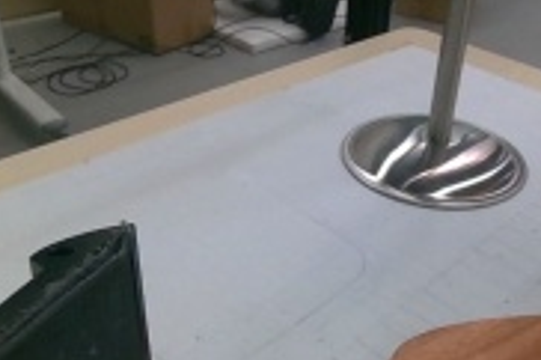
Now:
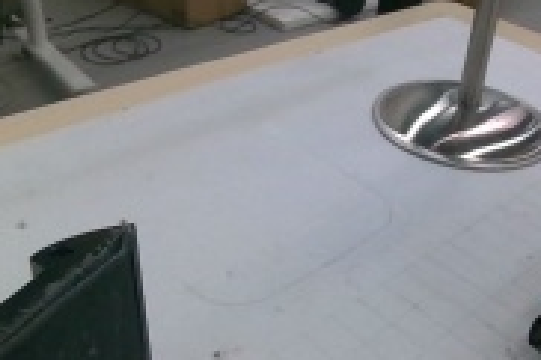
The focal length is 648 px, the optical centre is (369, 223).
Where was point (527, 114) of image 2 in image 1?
[497, 146]
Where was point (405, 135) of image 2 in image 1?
[375, 175]
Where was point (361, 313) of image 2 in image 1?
out of view
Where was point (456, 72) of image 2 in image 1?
[425, 105]
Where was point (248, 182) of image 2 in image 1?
[215, 235]
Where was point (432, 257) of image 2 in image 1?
[407, 307]
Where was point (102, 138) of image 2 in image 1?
[62, 193]
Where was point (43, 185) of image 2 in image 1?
[0, 250]
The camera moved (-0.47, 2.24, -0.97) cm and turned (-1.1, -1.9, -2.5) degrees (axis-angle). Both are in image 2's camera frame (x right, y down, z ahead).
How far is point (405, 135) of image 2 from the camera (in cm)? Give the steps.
Match in image 1: (375, 175)
Lens distortion: small
Without the rotation = (375, 175) rotated by (1.1, 1.9, 2.5) degrees = (399, 163)
Disparity in y = 163 − 135 = 28 px
Pixels from centre = 163 − 223 = -60 px
Depth = (focal length × move down − pixels from centre × move ahead) ÷ disparity = (648 × 2.24 − (-60) × (-0.97)) ÷ 28 = (1451.52 − 58.2) ÷ 28 = 1393.32 ÷ 28 = 49.8 cm
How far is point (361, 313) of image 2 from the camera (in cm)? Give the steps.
Match in image 1: out of view, so can't triangulate
Depth ≈ 34.0 cm
